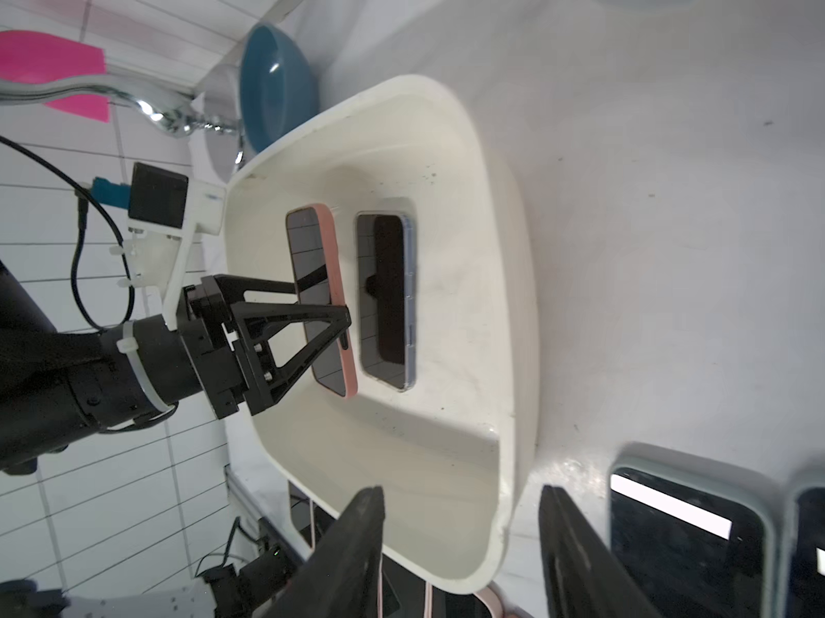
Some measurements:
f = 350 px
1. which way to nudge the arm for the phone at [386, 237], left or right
left
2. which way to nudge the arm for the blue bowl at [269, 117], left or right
left
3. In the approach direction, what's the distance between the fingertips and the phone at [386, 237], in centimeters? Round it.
about 23 cm
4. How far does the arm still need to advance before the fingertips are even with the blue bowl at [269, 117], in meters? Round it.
about 0.38 m
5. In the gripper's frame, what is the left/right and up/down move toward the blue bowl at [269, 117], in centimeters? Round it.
left: 22 cm / up: 9 cm
